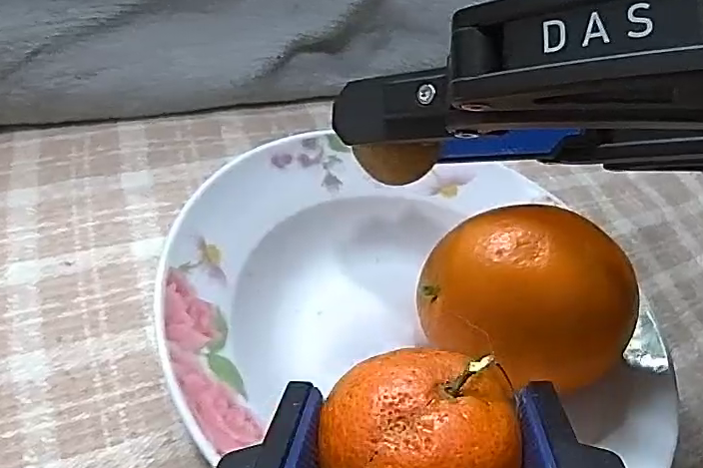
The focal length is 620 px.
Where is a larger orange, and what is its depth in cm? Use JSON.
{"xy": [529, 285], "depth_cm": 17.5}
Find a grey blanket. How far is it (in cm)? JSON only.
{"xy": [80, 25], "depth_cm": 22.5}
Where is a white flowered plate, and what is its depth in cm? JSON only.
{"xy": [291, 263], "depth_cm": 21.4}
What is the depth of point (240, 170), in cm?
20.7
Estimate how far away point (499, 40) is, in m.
0.11
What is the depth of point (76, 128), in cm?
24.1
